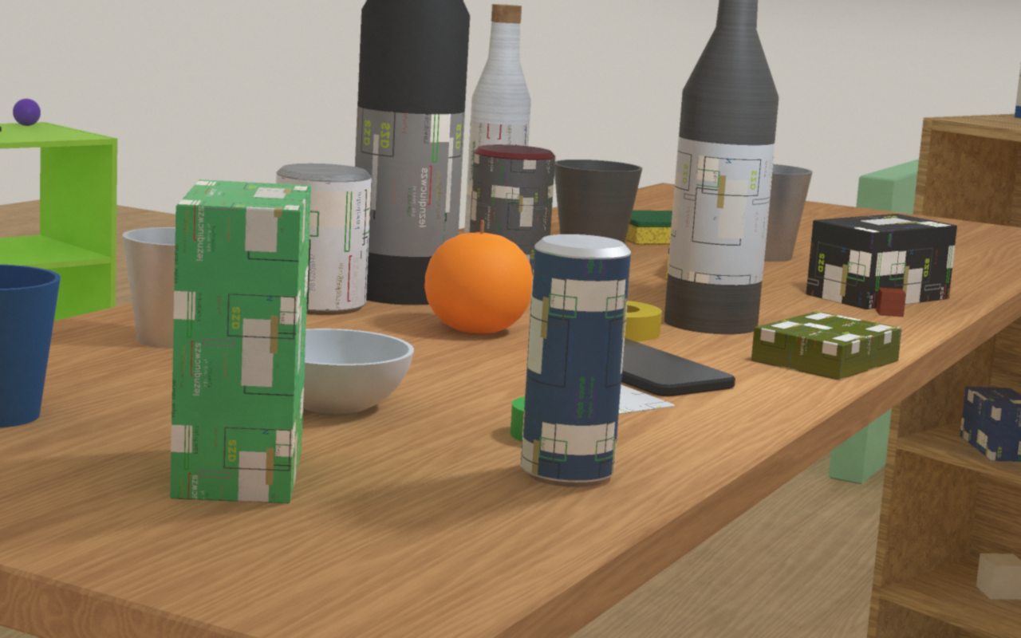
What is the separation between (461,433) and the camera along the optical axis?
3.485ft

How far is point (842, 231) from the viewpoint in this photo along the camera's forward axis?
5.020 ft

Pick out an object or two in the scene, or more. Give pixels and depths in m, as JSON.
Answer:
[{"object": "can", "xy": [575, 359], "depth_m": 0.951}, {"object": "bowl", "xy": [352, 379], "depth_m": 1.058}]

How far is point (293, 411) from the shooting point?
0.902 meters

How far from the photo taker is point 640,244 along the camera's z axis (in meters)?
1.780

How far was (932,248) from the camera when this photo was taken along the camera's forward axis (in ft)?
5.118

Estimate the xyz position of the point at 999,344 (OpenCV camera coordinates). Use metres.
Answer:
(0.769, 0.041, 2.755)

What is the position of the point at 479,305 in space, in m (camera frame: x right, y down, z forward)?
(-0.023, -0.010, 1.296)

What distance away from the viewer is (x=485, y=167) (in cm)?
156.2

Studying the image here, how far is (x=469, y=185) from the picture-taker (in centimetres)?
177.3

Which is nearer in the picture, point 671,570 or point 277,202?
point 277,202

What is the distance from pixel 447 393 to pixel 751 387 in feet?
0.721

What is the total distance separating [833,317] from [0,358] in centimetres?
64.1

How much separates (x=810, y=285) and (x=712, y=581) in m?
1.894

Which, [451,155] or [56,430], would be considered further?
[451,155]

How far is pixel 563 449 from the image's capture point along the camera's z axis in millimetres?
962

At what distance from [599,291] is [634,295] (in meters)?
0.578

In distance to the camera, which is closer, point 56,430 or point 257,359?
point 257,359
